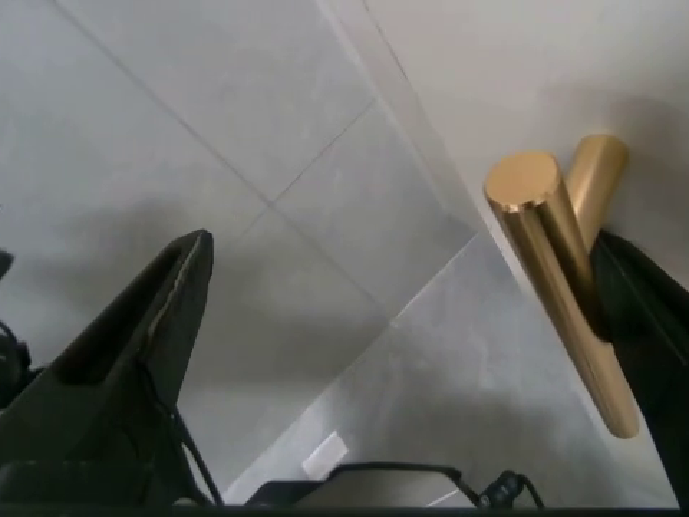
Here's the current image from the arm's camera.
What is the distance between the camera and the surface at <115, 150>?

56.1cm

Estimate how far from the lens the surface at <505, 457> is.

72.4cm

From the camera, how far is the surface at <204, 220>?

65.4cm

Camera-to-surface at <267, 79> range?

58.1cm

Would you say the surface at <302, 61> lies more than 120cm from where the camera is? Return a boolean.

false

